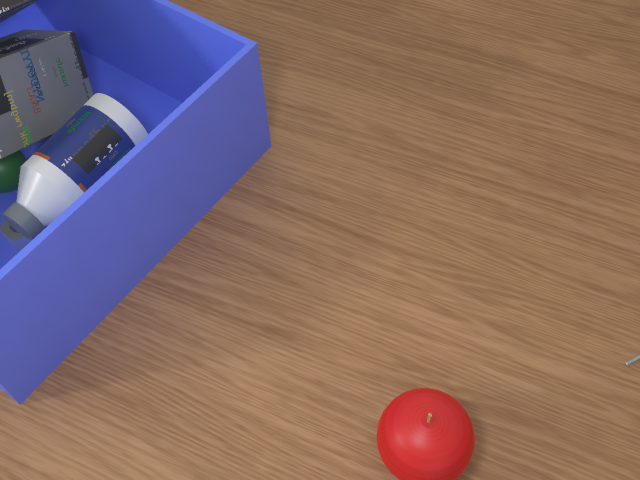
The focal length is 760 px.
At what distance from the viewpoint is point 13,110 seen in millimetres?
612

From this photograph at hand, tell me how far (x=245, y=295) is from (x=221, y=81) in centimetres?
16.6

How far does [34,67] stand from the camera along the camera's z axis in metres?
0.621

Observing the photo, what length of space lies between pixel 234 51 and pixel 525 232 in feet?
0.909

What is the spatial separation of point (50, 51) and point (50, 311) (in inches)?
9.03

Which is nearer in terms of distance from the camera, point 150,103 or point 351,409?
point 351,409

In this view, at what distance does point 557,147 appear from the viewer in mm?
677

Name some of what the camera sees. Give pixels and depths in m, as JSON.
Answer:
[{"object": "bottle", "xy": [72, 162], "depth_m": 0.591}]

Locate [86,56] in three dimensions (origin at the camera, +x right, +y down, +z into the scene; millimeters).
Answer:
(-233, -183, 762)

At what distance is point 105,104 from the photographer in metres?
0.613

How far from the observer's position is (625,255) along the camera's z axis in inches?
24.04

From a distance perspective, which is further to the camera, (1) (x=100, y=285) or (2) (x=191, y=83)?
(2) (x=191, y=83)

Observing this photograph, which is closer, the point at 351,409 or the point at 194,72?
the point at 351,409

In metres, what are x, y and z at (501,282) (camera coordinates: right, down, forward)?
(0.143, 0.033, 0.601)

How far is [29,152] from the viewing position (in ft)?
2.273

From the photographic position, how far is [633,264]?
606mm

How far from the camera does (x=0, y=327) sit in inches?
19.63

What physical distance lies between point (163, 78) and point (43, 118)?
12.2cm
